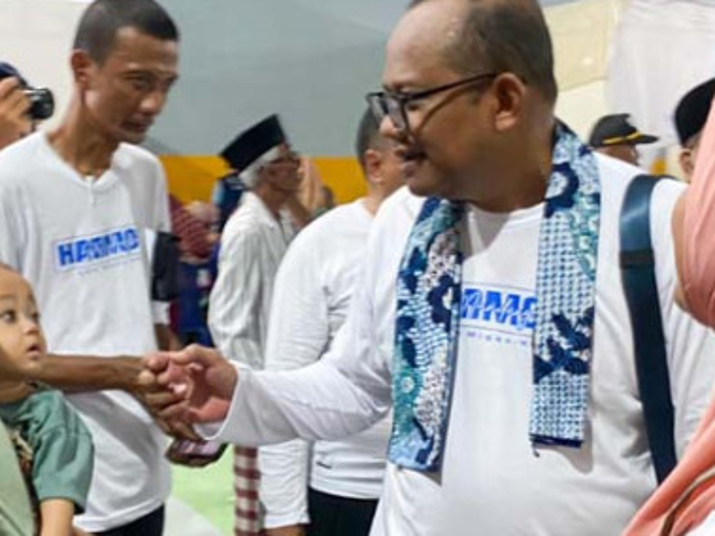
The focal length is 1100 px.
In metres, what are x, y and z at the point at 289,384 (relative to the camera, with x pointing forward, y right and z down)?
(2.19, -0.14, 0.23)

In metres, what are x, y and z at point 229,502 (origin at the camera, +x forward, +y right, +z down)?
(6.66, -0.79, 1.45)

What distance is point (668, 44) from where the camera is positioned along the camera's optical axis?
28.2ft

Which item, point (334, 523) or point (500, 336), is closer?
point (500, 336)

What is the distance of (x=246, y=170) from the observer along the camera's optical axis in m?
4.99

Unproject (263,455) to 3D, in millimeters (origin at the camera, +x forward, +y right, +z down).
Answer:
(3076, -269, 534)

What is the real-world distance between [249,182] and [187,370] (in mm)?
2854

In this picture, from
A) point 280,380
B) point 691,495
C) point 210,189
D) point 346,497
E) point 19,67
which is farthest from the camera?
point 210,189

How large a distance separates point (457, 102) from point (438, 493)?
2.11 feet

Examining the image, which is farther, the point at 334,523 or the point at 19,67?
the point at 19,67

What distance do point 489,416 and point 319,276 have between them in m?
1.28

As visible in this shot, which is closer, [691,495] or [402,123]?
[691,495]

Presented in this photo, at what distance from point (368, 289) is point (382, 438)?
2.96 ft

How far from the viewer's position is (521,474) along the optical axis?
1.73m

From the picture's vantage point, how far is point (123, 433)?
2.67 meters

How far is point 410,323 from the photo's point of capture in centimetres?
188

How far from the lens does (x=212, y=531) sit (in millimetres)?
5939

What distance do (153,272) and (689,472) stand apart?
2073mm

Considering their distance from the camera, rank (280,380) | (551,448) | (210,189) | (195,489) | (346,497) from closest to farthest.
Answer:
(551,448), (280,380), (346,497), (195,489), (210,189)

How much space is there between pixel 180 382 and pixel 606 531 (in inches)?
34.6

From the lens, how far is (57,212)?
2.68 m

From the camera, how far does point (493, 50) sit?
6.03 ft

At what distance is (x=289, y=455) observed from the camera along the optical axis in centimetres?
303
